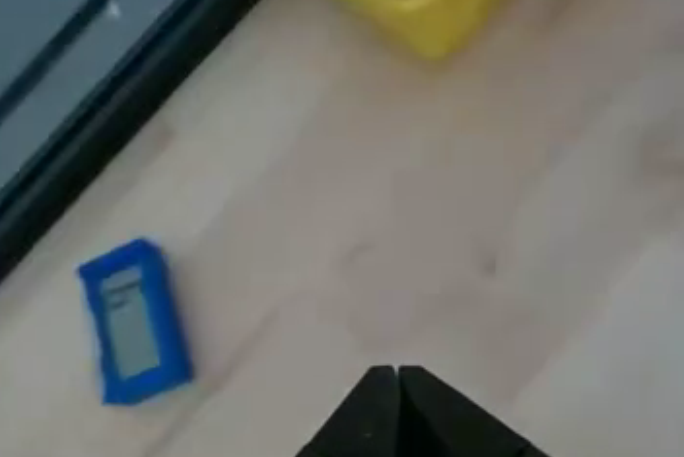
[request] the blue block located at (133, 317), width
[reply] My estimate is 3.5 cm.
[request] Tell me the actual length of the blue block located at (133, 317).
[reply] I make the blue block located at (133, 317) about 6.3 cm.
